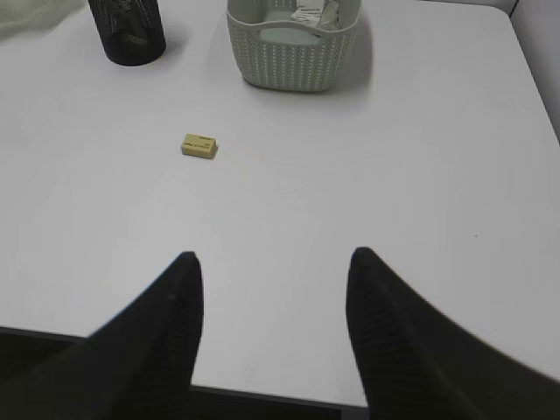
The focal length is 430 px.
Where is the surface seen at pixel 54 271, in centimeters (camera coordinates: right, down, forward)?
(-19.1, 6.5, 36.5)

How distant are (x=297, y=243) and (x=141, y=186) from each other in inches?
6.48

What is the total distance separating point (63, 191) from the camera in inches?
16.41

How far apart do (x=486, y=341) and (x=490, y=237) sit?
0.099 m

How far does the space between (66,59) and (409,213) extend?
456mm

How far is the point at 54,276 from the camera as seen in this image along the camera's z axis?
362 mm

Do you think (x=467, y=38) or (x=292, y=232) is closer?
(x=292, y=232)

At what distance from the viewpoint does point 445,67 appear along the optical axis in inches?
21.42

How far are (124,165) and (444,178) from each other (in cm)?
32.4

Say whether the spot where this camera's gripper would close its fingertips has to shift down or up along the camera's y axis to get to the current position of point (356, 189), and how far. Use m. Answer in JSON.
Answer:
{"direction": "up", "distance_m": 0.030}

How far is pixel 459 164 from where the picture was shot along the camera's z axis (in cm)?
44.5

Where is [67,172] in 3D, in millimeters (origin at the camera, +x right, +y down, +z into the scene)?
(-214, -21, 432)

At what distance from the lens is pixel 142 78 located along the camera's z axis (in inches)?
20.71

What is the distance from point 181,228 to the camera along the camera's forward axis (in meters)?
0.393

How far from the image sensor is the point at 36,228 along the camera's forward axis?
1.282ft

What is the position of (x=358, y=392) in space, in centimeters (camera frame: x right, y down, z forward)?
(5.5, 14.2, 31.0)

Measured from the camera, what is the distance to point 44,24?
1.953 ft

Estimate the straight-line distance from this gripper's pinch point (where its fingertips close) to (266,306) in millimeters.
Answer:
236

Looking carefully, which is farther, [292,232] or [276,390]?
[292,232]

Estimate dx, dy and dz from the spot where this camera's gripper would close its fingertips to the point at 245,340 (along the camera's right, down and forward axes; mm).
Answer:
(-27, 87, 210)

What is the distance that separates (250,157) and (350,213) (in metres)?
0.121

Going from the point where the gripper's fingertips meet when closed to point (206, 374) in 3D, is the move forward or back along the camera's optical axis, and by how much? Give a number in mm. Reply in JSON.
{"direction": "forward", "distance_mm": 195}

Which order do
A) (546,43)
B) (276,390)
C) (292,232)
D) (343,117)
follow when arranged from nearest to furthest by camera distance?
1. (276,390)
2. (292,232)
3. (343,117)
4. (546,43)

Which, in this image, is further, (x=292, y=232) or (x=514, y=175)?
(x=514, y=175)

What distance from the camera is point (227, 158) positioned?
447mm

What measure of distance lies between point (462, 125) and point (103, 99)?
41.0cm

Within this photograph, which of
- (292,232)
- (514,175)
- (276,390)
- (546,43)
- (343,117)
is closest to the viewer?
(276,390)
